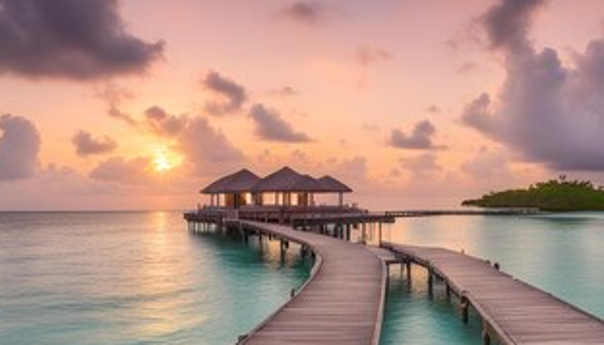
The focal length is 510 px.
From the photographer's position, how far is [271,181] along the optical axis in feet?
148

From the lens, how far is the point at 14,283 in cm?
2696

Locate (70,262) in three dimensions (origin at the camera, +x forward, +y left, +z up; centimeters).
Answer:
(3606, 1424, -595)

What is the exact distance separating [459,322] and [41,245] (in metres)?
47.1

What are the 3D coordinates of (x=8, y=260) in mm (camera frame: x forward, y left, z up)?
(37840, 18575, -6017)

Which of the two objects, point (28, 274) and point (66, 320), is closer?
point (66, 320)

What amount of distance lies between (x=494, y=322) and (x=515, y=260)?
22.1 meters

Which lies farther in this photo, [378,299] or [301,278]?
[301,278]

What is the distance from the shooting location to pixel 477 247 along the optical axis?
38942 millimetres

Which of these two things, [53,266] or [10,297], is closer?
[10,297]

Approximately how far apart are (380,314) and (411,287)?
9403 mm

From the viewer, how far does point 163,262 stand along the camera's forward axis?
34141mm

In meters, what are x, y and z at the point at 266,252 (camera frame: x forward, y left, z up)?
(36.30, 2.20, -5.66)

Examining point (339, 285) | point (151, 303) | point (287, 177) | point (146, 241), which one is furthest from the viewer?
point (146, 241)

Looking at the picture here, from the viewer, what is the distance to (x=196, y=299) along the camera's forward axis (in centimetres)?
2089

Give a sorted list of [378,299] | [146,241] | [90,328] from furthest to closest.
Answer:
[146,241], [90,328], [378,299]

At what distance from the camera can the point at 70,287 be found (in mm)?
25256

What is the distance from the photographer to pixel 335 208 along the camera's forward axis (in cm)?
4532

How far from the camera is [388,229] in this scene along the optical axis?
6841 centimetres

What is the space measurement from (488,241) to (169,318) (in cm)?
3418

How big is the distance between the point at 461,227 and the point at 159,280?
48.0 metres

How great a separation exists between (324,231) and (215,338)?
29885mm

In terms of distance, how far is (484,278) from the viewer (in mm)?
14309
